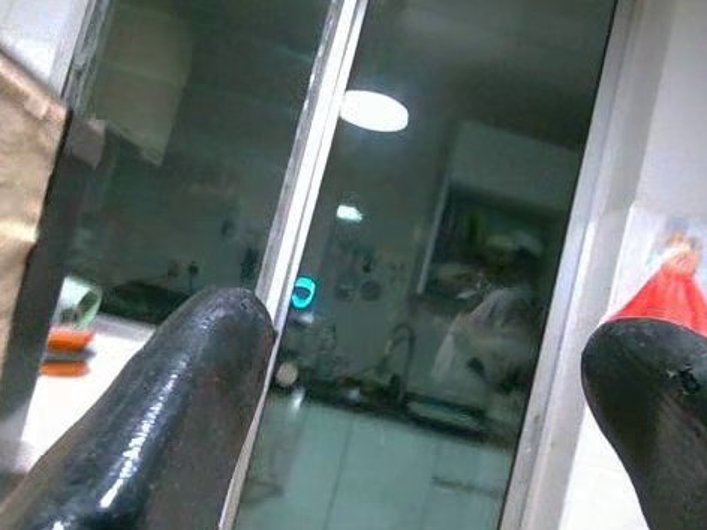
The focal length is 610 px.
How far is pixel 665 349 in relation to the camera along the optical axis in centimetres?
8.0

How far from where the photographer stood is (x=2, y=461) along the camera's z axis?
18.94 inches

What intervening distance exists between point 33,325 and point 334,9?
98.0 centimetres

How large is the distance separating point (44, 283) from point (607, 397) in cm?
48.5

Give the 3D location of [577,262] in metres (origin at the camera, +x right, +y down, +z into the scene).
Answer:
(0.470, -0.005, 1.253)

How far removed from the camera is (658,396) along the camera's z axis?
0.253 ft

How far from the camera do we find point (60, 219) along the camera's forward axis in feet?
1.602

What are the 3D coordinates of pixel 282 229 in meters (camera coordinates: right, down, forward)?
(-0.140, -0.070, 1.236)

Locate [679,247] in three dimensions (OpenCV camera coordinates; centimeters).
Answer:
(62.0, -3.3, 112.5)

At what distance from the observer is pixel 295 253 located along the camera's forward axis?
124.7cm

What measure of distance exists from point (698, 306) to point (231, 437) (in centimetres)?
119.0

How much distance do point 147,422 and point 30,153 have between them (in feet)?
1.393

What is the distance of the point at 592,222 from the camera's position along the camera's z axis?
1.251 metres

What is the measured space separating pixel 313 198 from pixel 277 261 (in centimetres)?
15.0

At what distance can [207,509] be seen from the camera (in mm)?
75

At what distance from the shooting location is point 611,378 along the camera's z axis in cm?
8.9

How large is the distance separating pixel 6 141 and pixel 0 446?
236mm

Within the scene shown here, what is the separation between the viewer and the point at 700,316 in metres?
1.067
